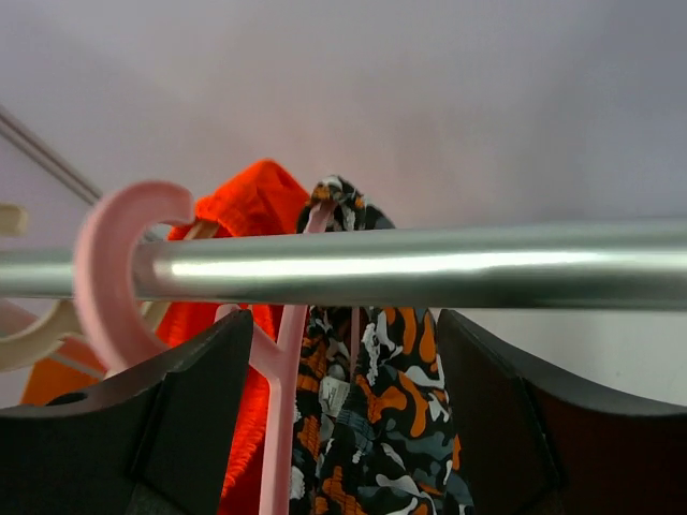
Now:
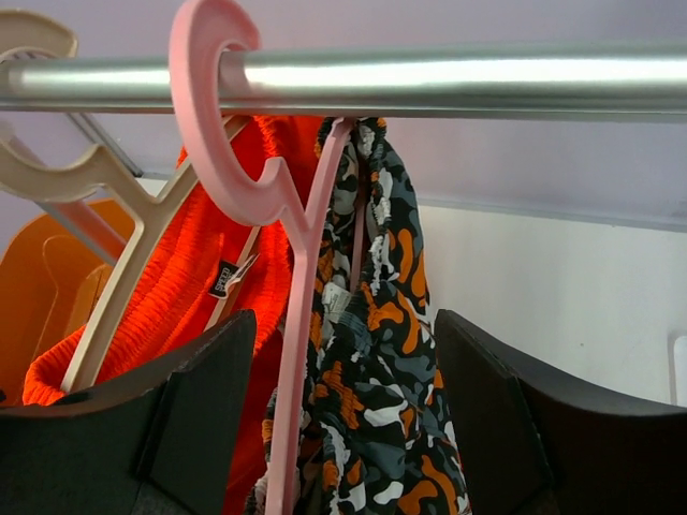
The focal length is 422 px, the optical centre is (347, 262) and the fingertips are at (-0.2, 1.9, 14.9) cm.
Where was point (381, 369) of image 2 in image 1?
[388, 461]
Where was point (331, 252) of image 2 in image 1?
[323, 345]
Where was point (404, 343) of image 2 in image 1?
[411, 428]
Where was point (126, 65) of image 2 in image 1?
[47, 259]
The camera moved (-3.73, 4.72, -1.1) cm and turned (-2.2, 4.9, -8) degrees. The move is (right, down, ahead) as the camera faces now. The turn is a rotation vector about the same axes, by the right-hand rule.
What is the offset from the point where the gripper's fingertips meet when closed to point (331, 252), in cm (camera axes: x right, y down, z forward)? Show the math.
In image 1: (323, 345)
Lens distortion: small
With the camera's turn undone = (323, 345) rotated by (2.2, -4.9, 8) degrees = (277, 322)
Shift in y = 322 - 252 = 70 px
Pixels from centre = 322 - 262 = 60 px
Depth = (focal length · move down - pixels from centre · move ahead) / shift = (422 · 4.72 - 60 · (-1.1)) / 70 = (1991.84 - (-66)) / 70 = 2057.84 / 70 = 29.4 cm
Right of the camera = (x - centre x) · depth / focal length = (331 - 347) · 29.4 / 422 = -1.1 cm
Down from the camera = (y - centre y) · depth / focal length = (252 - 262) · 29.4 / 422 = -0.7 cm
Offset = (right, down, depth) - fingertips = (-1.1, -0.7, 29.4) - (-0.2, 1.9, 14.9) = (-0.9, -2.6, 14.5) cm
Would the fingertips close on that exact spot? no
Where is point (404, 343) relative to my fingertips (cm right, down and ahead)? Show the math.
In image 1: (411, 428)
Lens distortion: small
With the camera's turn undone = (411, 428) rotated by (2.2, -4.9, 8) degrees = (352, 413)
Shift in y = 413 - 343 = 70 px
Pixels from centre = 413 - 262 = 151 px
Depth = (focal length · move down - pixels from centre · move ahead) / shift = (422 · 4.72 - 151 · (-1.1)) / 70 = (1991.84 - (-166.1)) / 70 = 2157.94 / 70 = 30.8 cm
Right of the camera = (x - centre x) · depth / focal length = (404 - 347) · 30.8 / 422 = 4.2 cm
Down from the camera = (y - centre y) · depth / focal length = (343 - 262) · 30.8 / 422 = 5.9 cm
Offset = (right, down, depth) - fingertips = (4.2, 5.9, 30.8) - (-0.2, 1.9, 14.9) = (4.4, 4.0, 15.9) cm
Would the fingertips close on that exact spot? no
